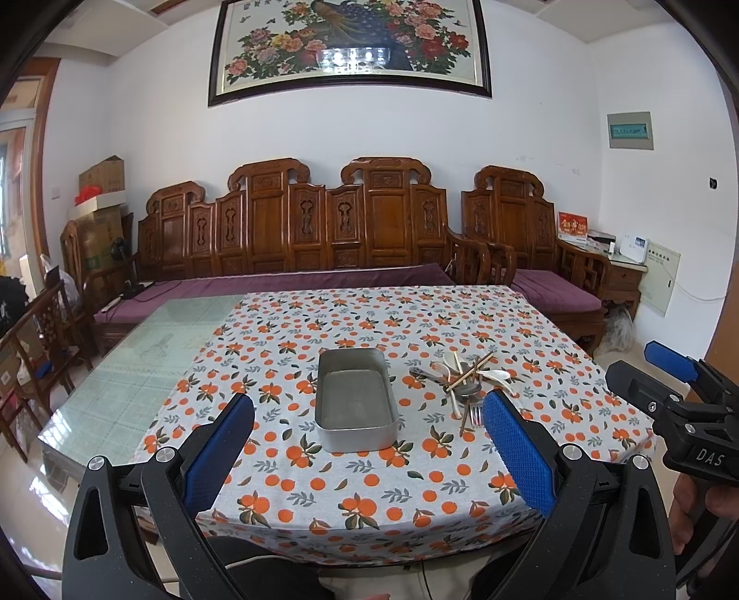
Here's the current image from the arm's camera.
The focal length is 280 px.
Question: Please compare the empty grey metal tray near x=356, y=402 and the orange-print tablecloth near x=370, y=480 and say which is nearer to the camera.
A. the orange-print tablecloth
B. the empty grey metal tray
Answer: A.

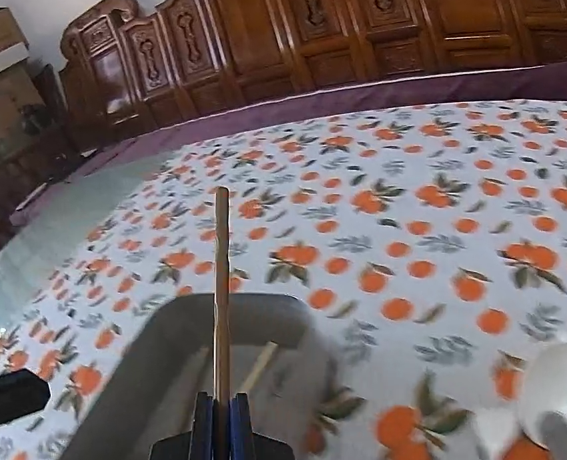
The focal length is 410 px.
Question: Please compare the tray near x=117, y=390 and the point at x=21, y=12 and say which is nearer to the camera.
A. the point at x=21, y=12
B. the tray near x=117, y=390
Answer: B.

